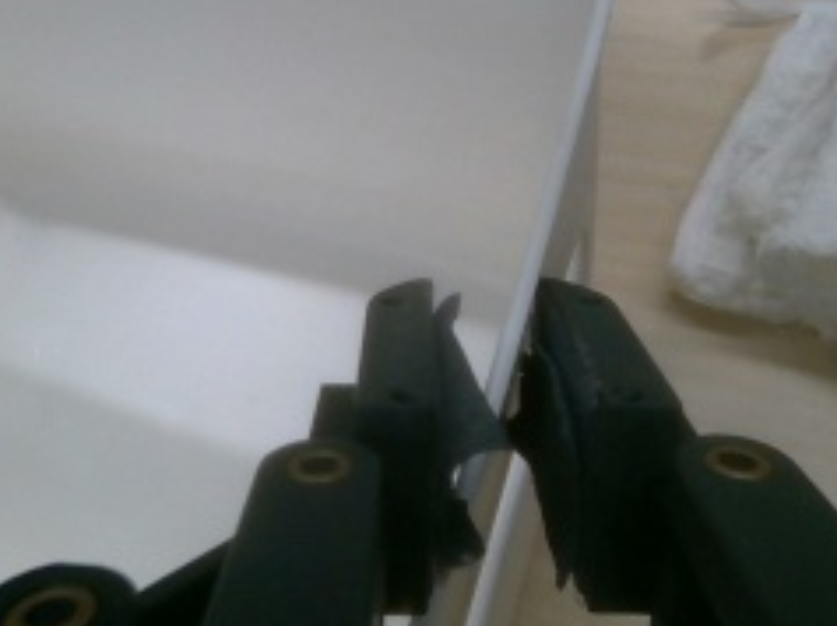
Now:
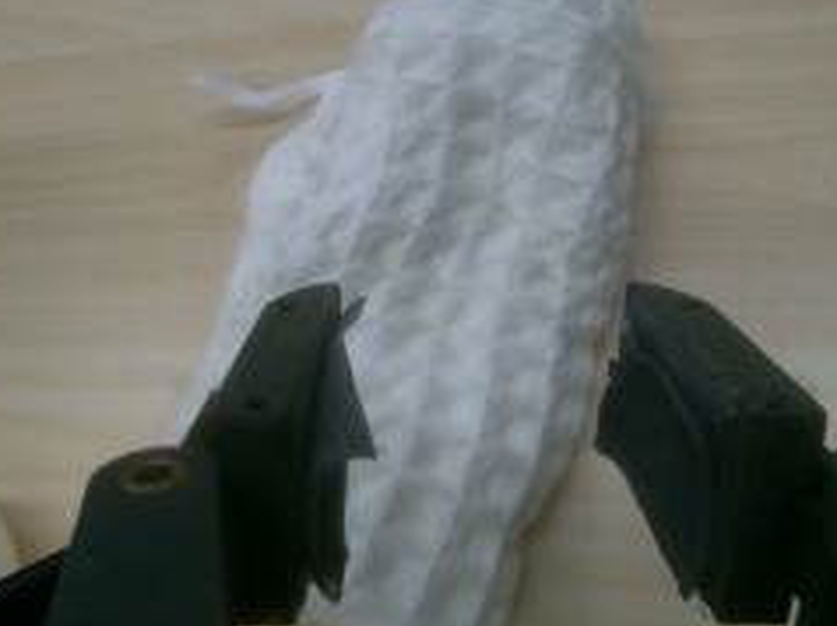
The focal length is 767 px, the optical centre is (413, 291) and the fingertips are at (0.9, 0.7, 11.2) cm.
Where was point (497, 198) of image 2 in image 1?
out of view
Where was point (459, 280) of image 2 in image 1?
out of view
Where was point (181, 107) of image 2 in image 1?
[673, 2]
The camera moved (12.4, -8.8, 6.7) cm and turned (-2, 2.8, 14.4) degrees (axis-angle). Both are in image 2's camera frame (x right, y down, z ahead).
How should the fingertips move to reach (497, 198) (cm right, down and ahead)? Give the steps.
Match in image 1: out of view, so can't triangulate
Depth by eye: about 16.0 cm
Right of the camera = (x - centre x) * depth / focal length = (497 - 413) * 16.0 / 767 = 1.8 cm
Down from the camera = (y - centre y) * depth / focal length = (198 - 291) * 16.0 / 767 = -1.9 cm
From the fingertips = (right, down, depth) - fingertips = (1.8, -1.9, 16.0) - (0.9, 0.7, 11.2) = (0.9, -2.6, 4.8) cm
Would closing now pinch that exact spot? no
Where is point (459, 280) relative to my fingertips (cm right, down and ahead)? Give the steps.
Match in image 1: out of view, so can't triangulate
Depth by eye: about 15.6 cm
Right of the camera = (x - centre x) * depth / focal length = (459 - 413) * 15.6 / 767 = 0.9 cm
Down from the camera = (y - centre y) * depth / focal length = (280 - 291) * 15.6 / 767 = -0.2 cm
From the fingertips = (right, down, depth) - fingertips = (0.9, -0.2, 15.6) - (0.9, 0.7, 11.2) = (0.0, -0.9, 4.4) cm
Would closing now pinch that exact spot? no
